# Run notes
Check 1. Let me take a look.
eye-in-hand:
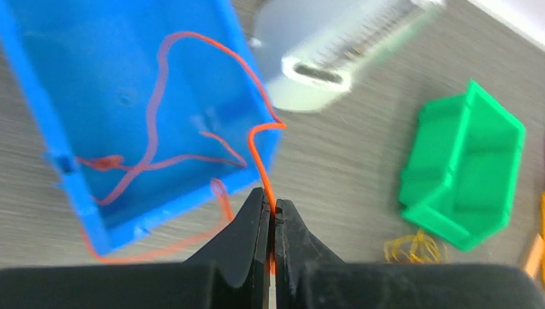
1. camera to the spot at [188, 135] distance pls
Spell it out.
thirty-eight centimetres
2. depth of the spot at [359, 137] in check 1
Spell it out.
forty-eight centimetres
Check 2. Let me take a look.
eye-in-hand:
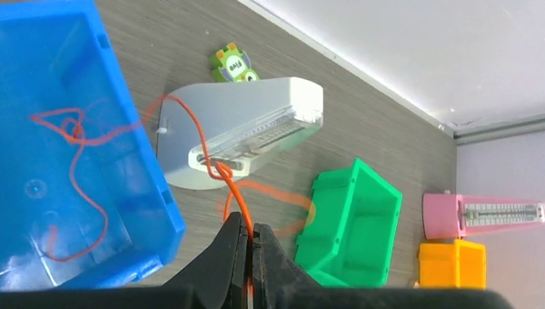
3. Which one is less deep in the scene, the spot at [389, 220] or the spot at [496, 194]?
the spot at [389, 220]
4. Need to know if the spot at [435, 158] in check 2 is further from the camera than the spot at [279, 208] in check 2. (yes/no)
yes
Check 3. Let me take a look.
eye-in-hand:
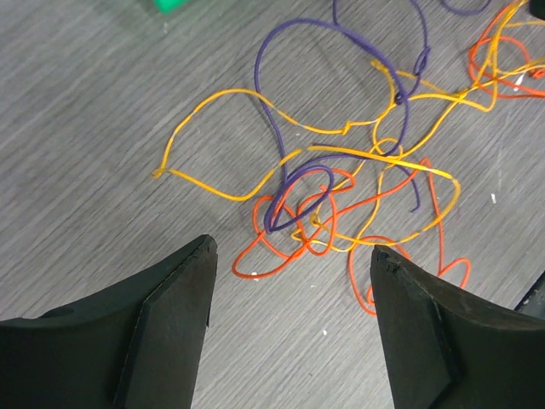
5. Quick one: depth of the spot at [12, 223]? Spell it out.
seventeen centimetres
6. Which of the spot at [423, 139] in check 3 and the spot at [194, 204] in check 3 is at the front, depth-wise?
the spot at [194, 204] in check 3
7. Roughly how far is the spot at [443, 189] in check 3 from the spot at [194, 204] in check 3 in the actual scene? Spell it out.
sixteen centimetres
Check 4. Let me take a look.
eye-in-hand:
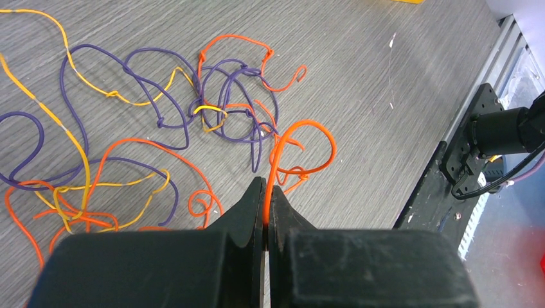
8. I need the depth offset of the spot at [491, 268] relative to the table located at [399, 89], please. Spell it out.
six centimetres
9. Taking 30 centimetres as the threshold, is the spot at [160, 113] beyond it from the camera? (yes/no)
no
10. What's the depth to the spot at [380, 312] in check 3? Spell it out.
thirteen centimetres
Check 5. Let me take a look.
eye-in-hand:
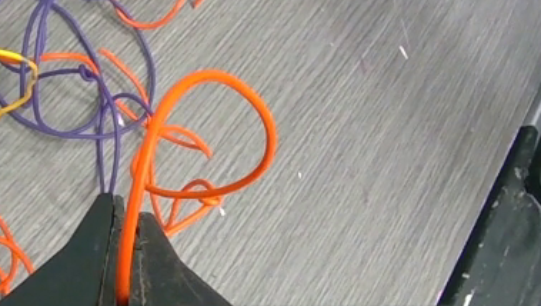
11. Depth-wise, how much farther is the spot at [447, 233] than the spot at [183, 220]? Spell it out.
ten centimetres
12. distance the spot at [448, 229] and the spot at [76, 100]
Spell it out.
twenty-two centimetres
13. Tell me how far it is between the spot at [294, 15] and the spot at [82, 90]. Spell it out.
thirteen centimetres
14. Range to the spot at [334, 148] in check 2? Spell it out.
sixty-five centimetres
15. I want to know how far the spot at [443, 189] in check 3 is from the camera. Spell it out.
twenty-four centimetres
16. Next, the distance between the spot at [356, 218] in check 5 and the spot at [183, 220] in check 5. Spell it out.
ten centimetres
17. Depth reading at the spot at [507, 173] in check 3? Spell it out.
twenty-six centimetres
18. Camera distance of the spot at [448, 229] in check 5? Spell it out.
thirty-seven centimetres
